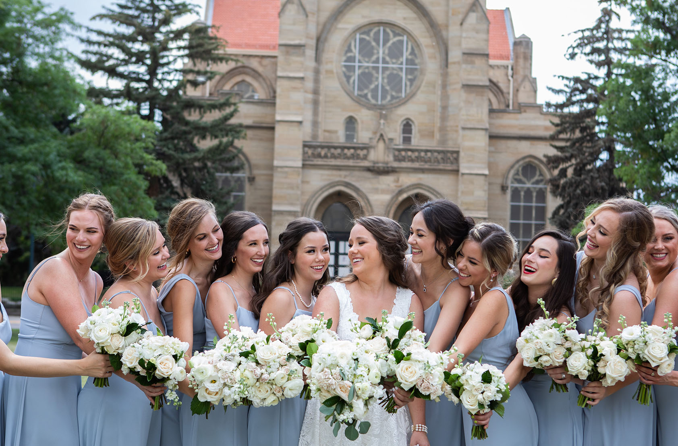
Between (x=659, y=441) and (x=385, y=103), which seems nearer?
(x=659, y=441)

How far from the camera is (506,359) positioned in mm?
4528

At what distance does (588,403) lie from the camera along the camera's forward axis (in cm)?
419

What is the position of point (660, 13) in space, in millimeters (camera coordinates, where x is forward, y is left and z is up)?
(21034, -9819, 6385)

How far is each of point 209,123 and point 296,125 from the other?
367 cm

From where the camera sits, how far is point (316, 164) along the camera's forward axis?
2918 cm

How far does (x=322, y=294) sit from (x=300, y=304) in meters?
0.35

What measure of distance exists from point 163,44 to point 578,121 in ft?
58.7

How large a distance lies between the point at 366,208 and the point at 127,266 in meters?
24.4

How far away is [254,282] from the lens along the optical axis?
209 inches

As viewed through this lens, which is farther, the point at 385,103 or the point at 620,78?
the point at 385,103

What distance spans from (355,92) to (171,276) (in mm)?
26790

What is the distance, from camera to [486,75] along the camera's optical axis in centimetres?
2976

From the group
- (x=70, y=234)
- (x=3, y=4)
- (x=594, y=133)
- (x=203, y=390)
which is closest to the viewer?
(x=203, y=390)

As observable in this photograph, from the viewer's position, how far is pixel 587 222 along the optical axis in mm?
4752

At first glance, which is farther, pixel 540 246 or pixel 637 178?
pixel 637 178

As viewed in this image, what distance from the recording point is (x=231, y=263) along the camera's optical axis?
5230mm

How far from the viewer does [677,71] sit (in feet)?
68.8

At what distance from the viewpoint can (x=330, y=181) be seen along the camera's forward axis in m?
29.1

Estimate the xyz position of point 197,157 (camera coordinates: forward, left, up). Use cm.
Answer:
(2855, 577, 268)

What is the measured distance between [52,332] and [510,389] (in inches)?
117

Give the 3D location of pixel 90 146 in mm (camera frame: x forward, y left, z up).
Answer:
(23183, 8175, 2495)

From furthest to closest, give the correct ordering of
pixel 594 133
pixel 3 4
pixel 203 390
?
pixel 594 133, pixel 3 4, pixel 203 390
